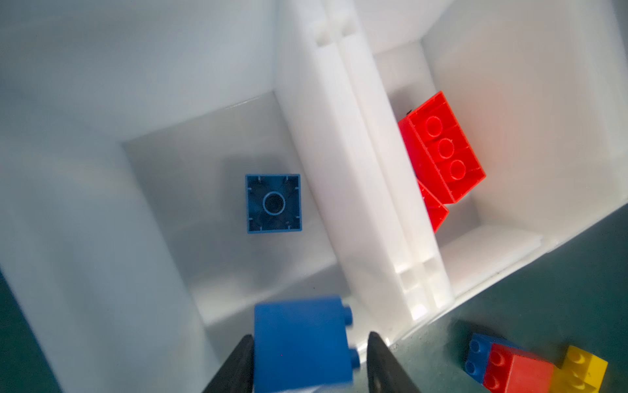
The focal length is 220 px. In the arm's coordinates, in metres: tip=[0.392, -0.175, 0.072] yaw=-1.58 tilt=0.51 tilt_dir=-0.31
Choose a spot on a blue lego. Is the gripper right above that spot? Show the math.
Blue lego: at (304, 355)
Where the gripper would land: (308, 335)
Offset right in the image ≈ -0.004 m
Offset up in the image ≈ 0.001 m
Image right, in the arm's axes = (cos(yaw), sin(yaw)) = (cos(-1.58), sin(-1.58)) = (-0.009, -1.000)
Image up, in the arm's axes = (-sin(yaw), cos(yaw)) = (1.000, -0.009)
Move = offset right × image right + offset up × image up = -0.004 × (-0.009, -1.000) + 0.001 × (1.000, -0.009) = (0.001, 0.004) m
Goal = tip + move = (0.392, -0.175) + (0.001, 0.004) = (0.393, -0.171) m
Distance to move = √(0.001² + 0.004²) = 0.004 m
Lined up (within 0.02 m)? 0.004 < 0.02, so yes
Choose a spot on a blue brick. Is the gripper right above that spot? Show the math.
Blue brick: at (480, 343)
Where the gripper would land: (308, 335)
Offset right in the image ≈ 0.151 m
Offset up in the image ≈ -0.050 m
Image right, in the arm's axes = (cos(yaw), sin(yaw)) = (cos(-1.58), sin(-1.58)) = (-0.009, -1.000)
Image up, in the arm's axes = (-sin(yaw), cos(yaw)) = (1.000, -0.009)
Move = offset right × image right + offset up × image up = 0.151 × (-0.009, -1.000) + (-0.050) × (1.000, -0.009) = (-0.051, -0.151) m
Goal = tip + move = (0.392, -0.175) + (-0.051, -0.151) = (0.341, -0.326) m
Distance to move = √((-0.051)² + (-0.151)²) = 0.159 m
Lined up (within 0.02 m)? 0.159 ≥ 0.02, so no
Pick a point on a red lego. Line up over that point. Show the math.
Red lego: at (448, 168)
Where the gripper would land: (308, 335)
Offset right in the image ≈ 0.105 m
Offset up in the image ≈ 0.077 m
Image right, in the arm's axes = (cos(yaw), sin(yaw)) = (cos(-1.58), sin(-1.58)) = (-0.009, -1.000)
Image up, in the arm's axes = (-sin(yaw), cos(yaw)) = (1.000, -0.009)
Move = offset right × image right + offset up × image up = 0.105 × (-0.009, -1.000) + 0.077 × (1.000, -0.009) = (0.076, -0.106) m
Goal = tip + move = (0.392, -0.175) + (0.076, -0.106) = (0.468, -0.281) m
Distance to move = √(0.076² + (-0.106)²) = 0.130 m
Lined up before moving (within 0.02 m)? 0.130 ≥ 0.02, so no
